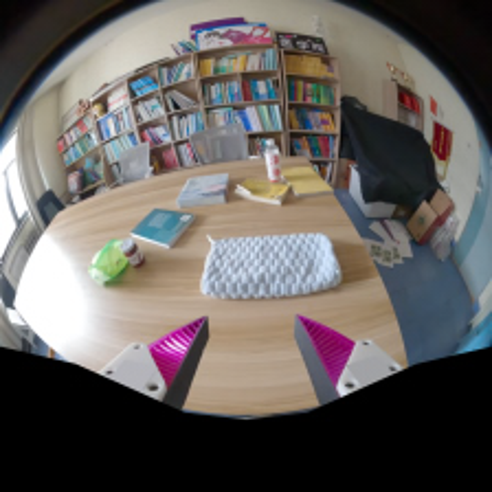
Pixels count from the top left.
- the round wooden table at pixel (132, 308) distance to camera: 467 mm
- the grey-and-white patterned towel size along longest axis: 345 mm
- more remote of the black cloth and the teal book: The black cloth
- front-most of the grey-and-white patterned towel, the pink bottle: The grey-and-white patterned towel
